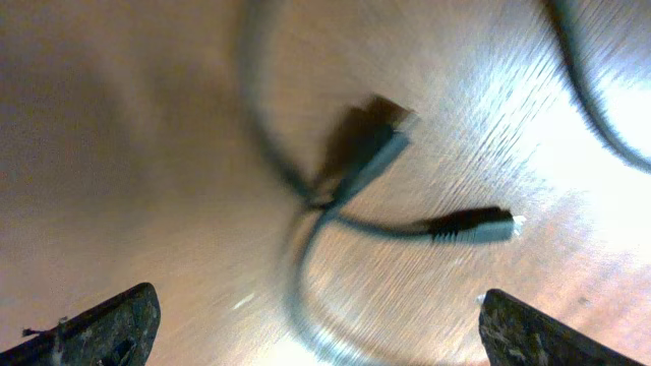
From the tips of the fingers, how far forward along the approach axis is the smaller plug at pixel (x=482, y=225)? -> 3.0 inches
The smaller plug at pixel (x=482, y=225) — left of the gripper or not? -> no
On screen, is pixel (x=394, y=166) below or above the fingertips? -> above
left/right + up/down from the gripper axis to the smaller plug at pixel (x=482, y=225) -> right by 3.3 inches, down by 0.8 inches
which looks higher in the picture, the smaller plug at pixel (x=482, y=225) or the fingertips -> the smaller plug at pixel (x=482, y=225)
